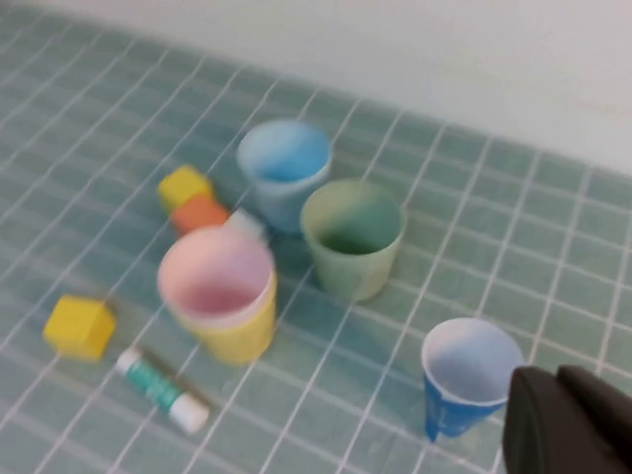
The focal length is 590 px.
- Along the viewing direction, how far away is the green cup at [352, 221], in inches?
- 20.1 inches
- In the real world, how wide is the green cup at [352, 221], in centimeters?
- 7.7 centimeters
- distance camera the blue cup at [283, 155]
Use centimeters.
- 54.0 centimeters
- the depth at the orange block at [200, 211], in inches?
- 20.6 inches
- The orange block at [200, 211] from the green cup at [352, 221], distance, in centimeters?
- 13.3 centimeters
